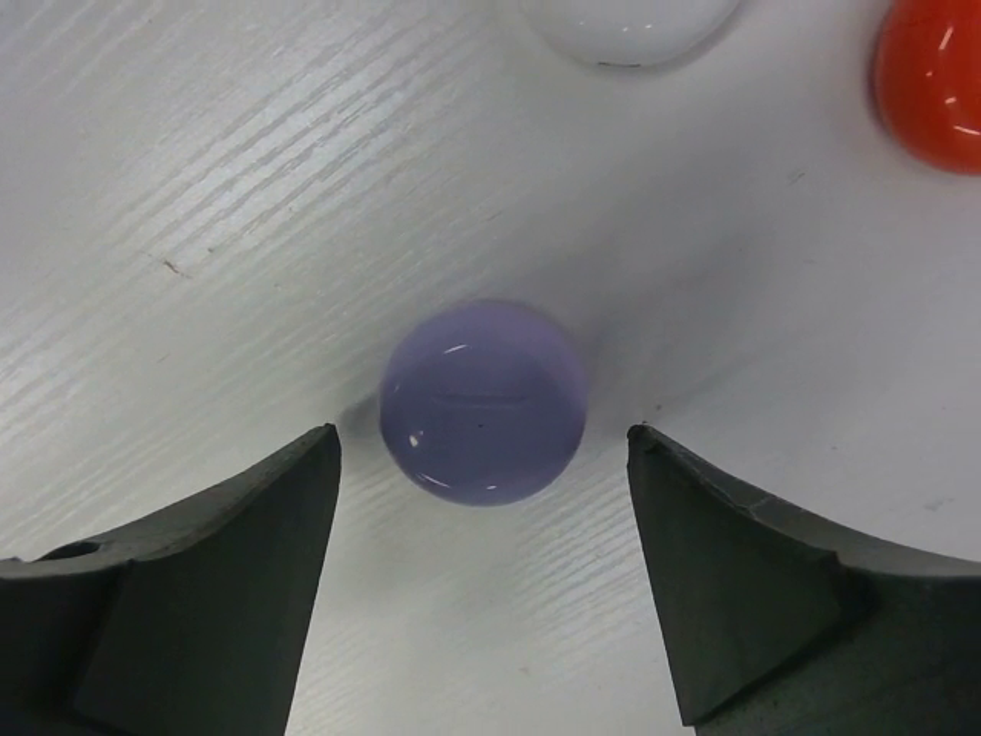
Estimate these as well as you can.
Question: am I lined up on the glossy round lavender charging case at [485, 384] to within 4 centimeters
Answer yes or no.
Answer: yes

